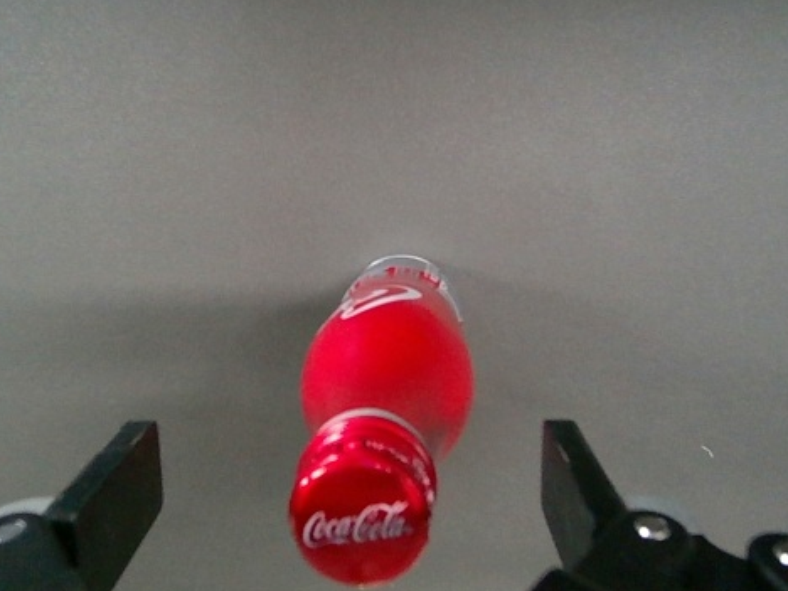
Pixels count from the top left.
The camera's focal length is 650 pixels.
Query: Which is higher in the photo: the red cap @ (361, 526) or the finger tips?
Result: In the photo, the finger tips appear higher than the red cap @ (361, 526).
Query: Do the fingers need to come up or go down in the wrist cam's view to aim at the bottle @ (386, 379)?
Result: Move the hand up.
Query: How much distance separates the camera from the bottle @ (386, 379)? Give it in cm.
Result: It's roughly 15.5 cm from the lens.
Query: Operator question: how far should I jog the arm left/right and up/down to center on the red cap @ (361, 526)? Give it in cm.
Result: Approximately 0.5 cm to the right and 0.1 cm down.
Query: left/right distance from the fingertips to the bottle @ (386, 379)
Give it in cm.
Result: Around 1.0 cm to the right.
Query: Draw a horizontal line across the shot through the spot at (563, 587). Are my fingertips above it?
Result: Yes.
